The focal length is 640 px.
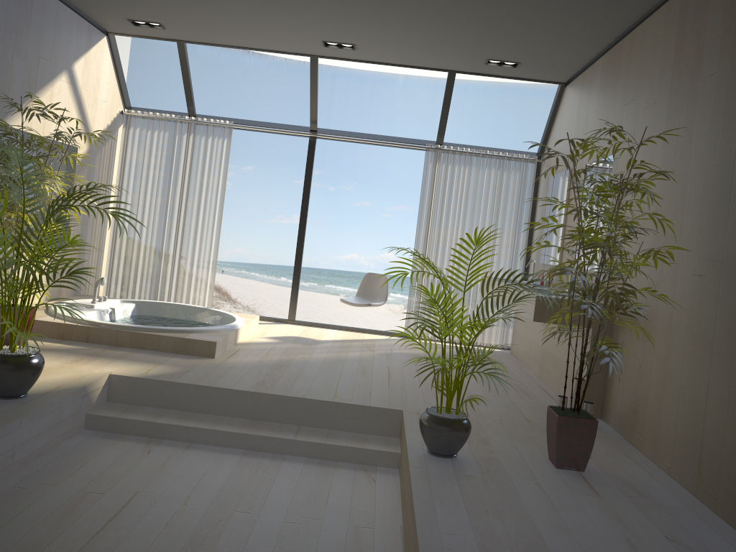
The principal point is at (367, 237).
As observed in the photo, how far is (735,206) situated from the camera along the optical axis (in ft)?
9.64

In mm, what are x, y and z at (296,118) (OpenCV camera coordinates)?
(-1915, -3202, 17034)

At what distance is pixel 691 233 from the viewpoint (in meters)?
3.33

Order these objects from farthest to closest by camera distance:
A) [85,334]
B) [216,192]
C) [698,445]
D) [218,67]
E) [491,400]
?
[218,67]
[216,192]
[85,334]
[491,400]
[698,445]

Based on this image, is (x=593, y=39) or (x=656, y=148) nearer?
(x=656, y=148)

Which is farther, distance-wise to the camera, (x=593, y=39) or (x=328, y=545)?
(x=593, y=39)

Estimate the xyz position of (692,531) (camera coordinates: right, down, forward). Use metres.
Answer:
(1.31, 1.19, 2.57)

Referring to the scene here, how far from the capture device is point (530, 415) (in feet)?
13.7

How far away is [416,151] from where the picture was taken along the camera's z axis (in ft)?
56.2

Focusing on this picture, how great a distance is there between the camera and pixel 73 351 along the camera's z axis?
443cm

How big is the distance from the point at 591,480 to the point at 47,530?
2.39 m

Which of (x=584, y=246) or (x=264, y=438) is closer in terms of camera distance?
(x=584, y=246)

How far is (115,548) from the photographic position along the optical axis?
2434mm

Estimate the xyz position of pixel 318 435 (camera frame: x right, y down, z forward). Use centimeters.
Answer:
(-30, 117, 378)

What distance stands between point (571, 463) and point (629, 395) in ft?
3.08

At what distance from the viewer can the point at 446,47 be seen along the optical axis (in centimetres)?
555

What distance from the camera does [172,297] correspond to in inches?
270

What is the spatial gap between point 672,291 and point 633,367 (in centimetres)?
63

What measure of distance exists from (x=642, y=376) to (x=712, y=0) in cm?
212

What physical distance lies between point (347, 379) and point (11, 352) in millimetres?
2173

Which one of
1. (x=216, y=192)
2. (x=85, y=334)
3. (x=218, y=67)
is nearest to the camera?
(x=85, y=334)

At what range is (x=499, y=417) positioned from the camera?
13.2ft

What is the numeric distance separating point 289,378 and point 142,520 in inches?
69.9
